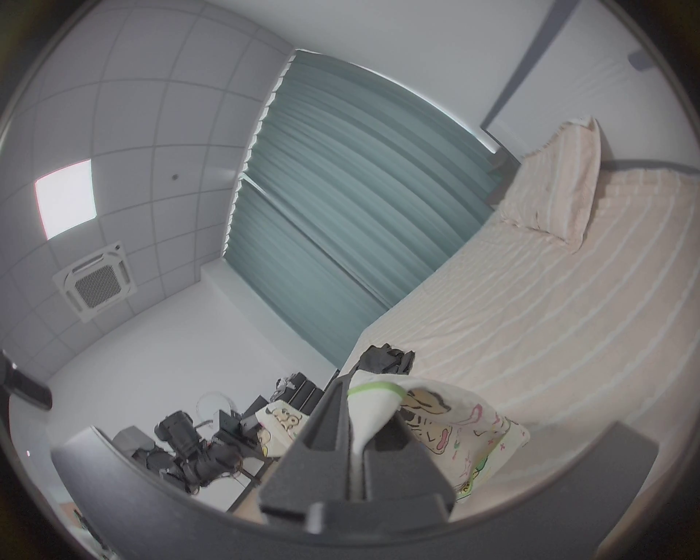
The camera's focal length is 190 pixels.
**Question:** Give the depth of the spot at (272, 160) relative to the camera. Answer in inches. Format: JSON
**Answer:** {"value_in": 73.8}

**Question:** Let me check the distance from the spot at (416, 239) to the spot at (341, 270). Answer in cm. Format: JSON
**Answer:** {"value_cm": 88.2}

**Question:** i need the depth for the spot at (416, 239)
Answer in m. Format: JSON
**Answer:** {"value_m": 1.652}

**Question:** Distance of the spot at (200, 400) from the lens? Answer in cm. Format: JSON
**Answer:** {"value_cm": 180.6}

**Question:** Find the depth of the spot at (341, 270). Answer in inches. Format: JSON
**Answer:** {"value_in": 83.1}

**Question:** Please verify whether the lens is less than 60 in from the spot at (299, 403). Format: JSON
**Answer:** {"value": false}

